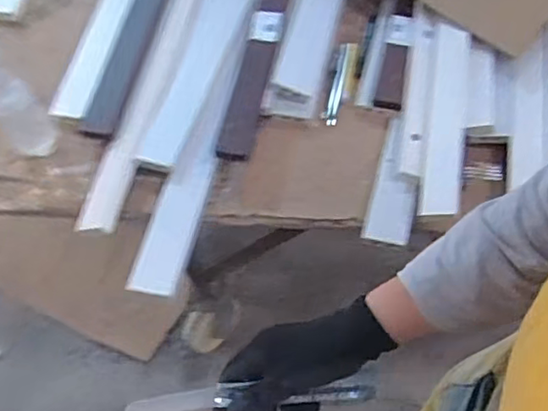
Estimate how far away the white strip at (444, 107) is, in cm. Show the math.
Edges: (452, 25), (436, 216)
Real span: about 28.3 cm
Apparent span = sqrt((452 - 436)^2 + (216 - 25)^2) = 192 px
Focal length: about 640 px
Depth = focal length * real span / apparent span = 640 * 28.3 / 192 = 94.3 cm
